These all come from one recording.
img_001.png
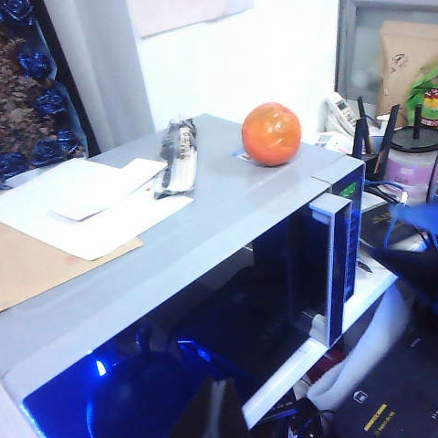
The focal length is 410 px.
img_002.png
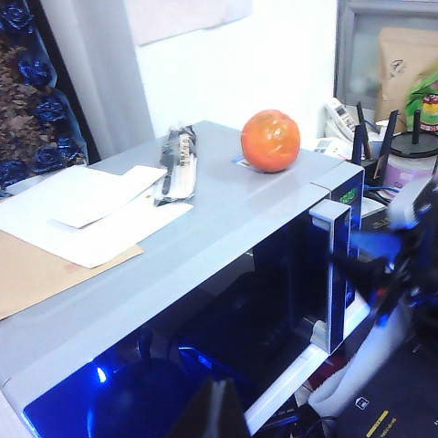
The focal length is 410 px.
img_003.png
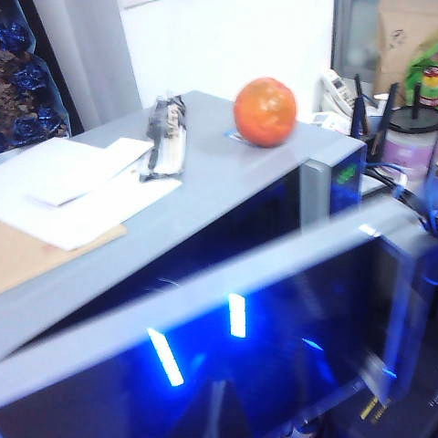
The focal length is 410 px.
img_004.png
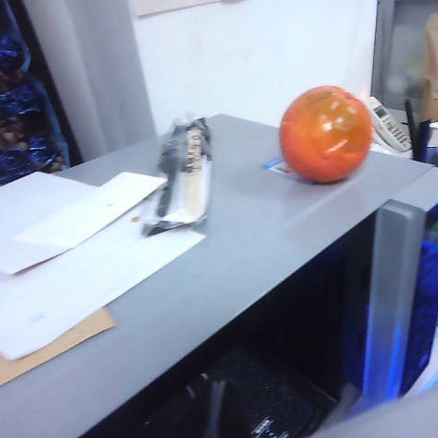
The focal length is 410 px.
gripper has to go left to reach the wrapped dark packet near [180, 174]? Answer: yes
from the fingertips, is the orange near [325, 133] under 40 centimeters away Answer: yes
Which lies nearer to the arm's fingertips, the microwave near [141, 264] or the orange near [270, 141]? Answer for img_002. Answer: the microwave
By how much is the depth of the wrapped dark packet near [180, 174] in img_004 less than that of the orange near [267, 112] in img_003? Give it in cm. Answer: 9.0 centimeters
